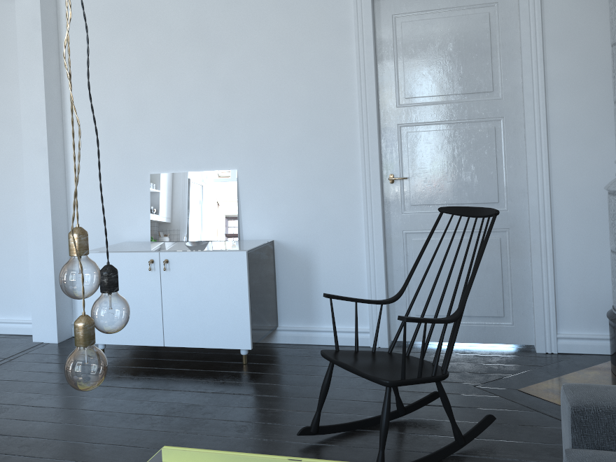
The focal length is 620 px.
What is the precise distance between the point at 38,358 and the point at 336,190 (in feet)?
7.77

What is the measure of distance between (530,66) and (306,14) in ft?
4.95

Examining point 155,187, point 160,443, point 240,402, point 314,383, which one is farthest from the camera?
point 155,187

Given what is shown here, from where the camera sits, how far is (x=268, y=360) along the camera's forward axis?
160 inches

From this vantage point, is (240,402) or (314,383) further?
(314,383)

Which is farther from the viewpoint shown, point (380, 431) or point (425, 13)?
point (425, 13)

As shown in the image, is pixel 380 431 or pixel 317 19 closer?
pixel 380 431

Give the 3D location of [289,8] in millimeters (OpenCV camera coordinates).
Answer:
(-128, -1543, 4159)

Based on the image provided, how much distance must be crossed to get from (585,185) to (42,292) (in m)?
3.89

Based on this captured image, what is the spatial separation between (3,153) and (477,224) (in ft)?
12.2

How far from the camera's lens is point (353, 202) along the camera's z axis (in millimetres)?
4199

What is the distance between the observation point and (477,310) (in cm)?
413

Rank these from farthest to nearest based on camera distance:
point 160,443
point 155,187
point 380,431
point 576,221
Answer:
point 155,187 > point 576,221 > point 160,443 > point 380,431

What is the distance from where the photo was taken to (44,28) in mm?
4487

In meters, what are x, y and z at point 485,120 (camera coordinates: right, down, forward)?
(1.15, -0.72, 3.97)

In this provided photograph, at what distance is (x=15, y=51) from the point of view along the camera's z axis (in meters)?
4.76

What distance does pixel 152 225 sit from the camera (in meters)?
4.57

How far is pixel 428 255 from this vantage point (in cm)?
417

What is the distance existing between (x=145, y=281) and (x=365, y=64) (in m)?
2.04

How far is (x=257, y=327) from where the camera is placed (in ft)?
32.1

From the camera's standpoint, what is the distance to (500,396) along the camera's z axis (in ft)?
10.9

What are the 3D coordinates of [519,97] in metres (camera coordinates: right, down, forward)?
(1.35, -0.85, 3.90)

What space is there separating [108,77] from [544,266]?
336 cm
